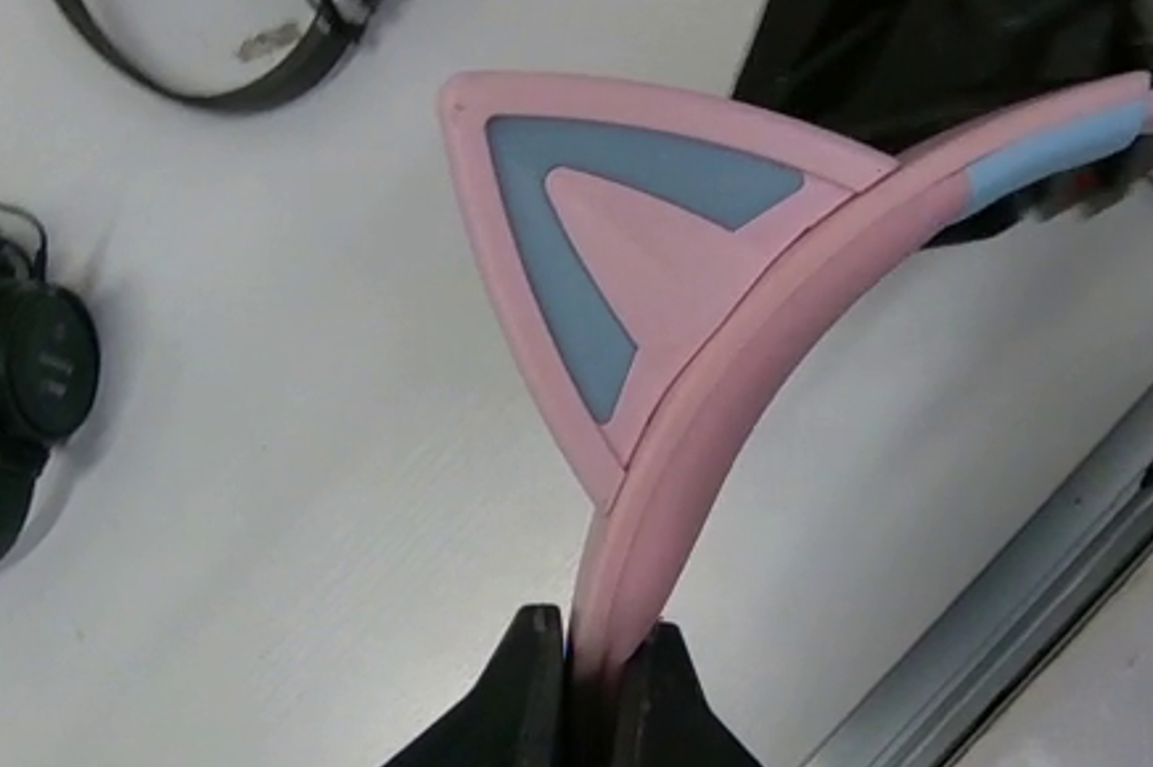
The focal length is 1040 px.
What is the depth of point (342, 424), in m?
0.45
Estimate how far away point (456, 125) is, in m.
0.10
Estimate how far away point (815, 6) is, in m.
0.18
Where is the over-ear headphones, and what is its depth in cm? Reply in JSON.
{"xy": [667, 239], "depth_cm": 11.0}
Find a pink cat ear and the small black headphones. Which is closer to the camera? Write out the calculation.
Pink cat ear: at (628, 207), depth ≈ 10.8 cm
Small black headphones: at (17, 376), depth ≈ 40.8 cm
Compare the depths: 10.8 < 40.8
Closer: pink cat ear
